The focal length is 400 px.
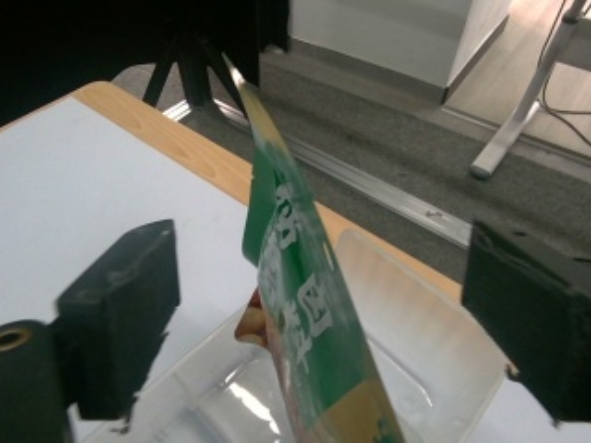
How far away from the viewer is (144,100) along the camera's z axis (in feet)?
4.62

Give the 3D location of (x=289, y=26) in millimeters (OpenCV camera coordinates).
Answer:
(-29, -855, 1755)

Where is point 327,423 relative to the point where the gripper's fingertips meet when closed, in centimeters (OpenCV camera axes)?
(0.5, 6.4, 2.6)

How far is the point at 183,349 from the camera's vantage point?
12.34 inches

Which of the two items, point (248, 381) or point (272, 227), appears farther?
point (248, 381)

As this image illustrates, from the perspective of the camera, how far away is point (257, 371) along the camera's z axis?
0.993ft

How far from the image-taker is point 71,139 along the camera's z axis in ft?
1.54

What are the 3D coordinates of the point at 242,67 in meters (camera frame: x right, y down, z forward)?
(-0.181, -0.530, 1.374)

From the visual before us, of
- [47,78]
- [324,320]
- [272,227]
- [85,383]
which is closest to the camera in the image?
[85,383]

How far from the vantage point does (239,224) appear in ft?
1.28

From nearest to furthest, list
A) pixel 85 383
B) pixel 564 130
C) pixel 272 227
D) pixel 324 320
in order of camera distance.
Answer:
pixel 85 383, pixel 324 320, pixel 272 227, pixel 564 130

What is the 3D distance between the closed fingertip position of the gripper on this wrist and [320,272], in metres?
0.02

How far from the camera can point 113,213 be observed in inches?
15.74

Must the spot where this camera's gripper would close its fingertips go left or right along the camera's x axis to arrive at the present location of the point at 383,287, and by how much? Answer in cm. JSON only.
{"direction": "right", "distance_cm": 5.4}

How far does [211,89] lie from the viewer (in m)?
1.57

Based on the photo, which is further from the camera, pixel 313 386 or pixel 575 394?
pixel 313 386

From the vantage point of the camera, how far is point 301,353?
0.502 ft

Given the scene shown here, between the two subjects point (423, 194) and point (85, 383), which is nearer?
point (85, 383)

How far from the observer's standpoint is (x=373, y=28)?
5.017 ft

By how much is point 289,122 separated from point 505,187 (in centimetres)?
77.1

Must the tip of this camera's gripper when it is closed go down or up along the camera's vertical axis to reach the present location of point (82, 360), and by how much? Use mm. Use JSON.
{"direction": "down", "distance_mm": 17}

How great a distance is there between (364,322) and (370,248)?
76 mm

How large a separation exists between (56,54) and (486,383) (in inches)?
47.53

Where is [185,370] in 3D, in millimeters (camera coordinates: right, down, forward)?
(-69, 94, 251)

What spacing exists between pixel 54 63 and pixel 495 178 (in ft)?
4.40

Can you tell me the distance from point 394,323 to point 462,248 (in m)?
0.95

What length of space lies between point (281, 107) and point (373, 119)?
357mm
